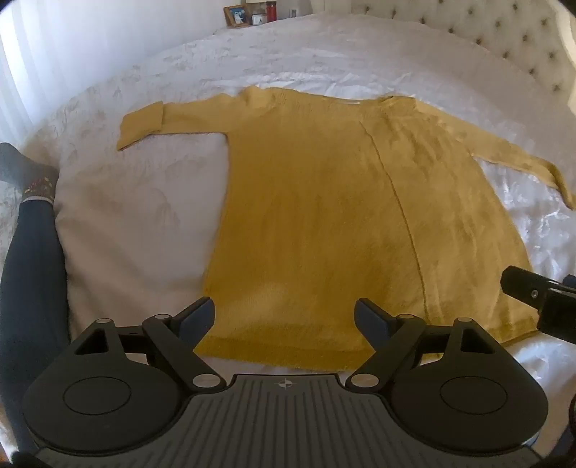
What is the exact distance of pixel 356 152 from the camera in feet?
1.159

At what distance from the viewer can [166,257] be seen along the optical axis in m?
0.266

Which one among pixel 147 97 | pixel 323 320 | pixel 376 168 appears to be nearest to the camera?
pixel 323 320

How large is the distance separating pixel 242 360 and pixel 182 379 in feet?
0.519

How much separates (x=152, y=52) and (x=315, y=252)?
1.555 metres

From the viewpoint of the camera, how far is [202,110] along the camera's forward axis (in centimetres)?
42.7

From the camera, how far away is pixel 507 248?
24.7 cm

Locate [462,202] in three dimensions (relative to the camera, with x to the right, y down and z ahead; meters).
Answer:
(0.227, -0.058, 0.289)

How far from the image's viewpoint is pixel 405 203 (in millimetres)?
287

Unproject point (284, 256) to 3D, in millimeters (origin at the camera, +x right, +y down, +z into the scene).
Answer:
(0, 8, 257)

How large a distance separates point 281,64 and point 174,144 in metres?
0.395

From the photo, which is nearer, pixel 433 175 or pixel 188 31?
pixel 433 175

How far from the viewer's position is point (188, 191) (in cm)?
31.8

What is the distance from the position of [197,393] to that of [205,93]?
569 millimetres

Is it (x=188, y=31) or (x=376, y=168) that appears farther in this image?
(x=188, y=31)

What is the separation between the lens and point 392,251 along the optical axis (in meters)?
0.251

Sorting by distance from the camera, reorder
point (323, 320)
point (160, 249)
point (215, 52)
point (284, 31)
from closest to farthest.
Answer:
point (323, 320)
point (160, 249)
point (215, 52)
point (284, 31)

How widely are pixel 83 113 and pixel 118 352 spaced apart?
2.201ft

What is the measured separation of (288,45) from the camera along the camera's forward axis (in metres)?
0.684

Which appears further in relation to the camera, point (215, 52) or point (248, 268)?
point (215, 52)

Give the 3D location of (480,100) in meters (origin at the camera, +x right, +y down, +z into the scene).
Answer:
(0.562, -0.420, 0.539)

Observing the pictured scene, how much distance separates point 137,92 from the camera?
504mm

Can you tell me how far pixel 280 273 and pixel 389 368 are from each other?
0.183 m
